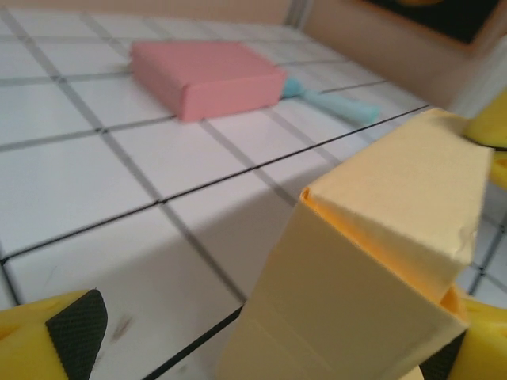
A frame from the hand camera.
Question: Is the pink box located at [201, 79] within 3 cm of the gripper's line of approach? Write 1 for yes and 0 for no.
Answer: 0

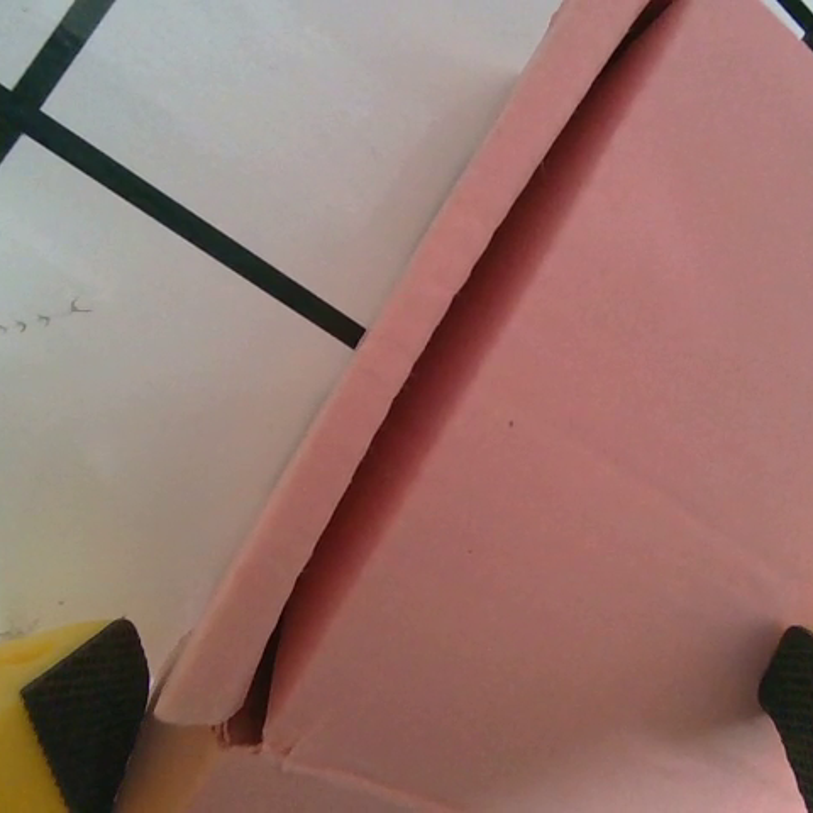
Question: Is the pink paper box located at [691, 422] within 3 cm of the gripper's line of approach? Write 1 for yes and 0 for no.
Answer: 0

